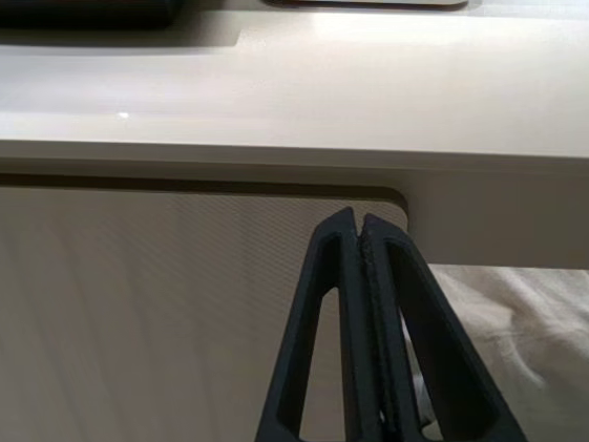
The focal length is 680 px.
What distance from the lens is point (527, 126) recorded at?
1.520ft

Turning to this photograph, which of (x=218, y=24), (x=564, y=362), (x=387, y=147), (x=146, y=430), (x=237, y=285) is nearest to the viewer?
(x=387, y=147)

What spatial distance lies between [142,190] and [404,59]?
0.23 meters

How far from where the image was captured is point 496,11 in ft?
2.00

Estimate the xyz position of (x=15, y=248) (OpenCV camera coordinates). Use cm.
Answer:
(-20.8, 2.1, 51.2)

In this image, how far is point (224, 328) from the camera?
55.4 centimetres

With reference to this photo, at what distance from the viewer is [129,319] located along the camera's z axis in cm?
55.7

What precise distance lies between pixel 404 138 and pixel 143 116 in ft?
0.58

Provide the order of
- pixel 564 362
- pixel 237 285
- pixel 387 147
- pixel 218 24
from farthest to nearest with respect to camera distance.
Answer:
pixel 564 362, pixel 218 24, pixel 237 285, pixel 387 147

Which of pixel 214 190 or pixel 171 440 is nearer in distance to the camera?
pixel 214 190

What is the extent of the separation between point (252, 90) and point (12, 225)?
198 mm

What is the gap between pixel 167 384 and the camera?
613 millimetres

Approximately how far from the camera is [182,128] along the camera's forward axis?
46.3 cm

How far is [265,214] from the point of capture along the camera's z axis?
475 millimetres

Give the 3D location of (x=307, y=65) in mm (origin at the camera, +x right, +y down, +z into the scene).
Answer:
(10, -117, 529)

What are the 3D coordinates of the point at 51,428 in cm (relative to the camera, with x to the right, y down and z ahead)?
(-24.2, 20.8, 67.4)

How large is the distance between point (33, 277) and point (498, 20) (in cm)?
43.8

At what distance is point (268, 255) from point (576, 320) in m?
0.43

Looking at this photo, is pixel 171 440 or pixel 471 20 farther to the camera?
pixel 171 440

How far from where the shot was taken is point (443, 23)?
1.936 ft

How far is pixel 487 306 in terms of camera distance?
0.76 m

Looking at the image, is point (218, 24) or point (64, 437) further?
point (64, 437)

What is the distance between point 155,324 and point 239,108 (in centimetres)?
19.5
